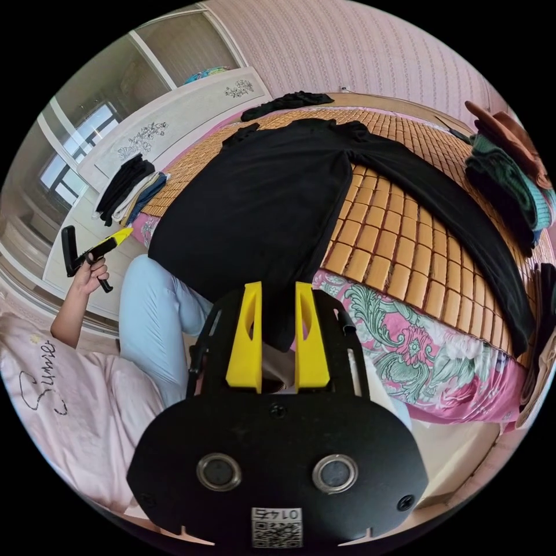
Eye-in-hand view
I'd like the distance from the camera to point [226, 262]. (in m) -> 0.262 meters
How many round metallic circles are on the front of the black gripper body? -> There are two round metallic circles.
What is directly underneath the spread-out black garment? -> A tan mat made of small tiles
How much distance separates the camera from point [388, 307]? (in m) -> 0.156 meters
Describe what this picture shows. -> A fisheye view from a gripper shows a black garment spread out on a bed, with piles of folded clothes around it and a person sitting nearby.
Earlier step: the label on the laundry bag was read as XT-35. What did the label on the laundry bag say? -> XT-35
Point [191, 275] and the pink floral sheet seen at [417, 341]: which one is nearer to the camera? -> The pink floral sheet seen at [417, 341]
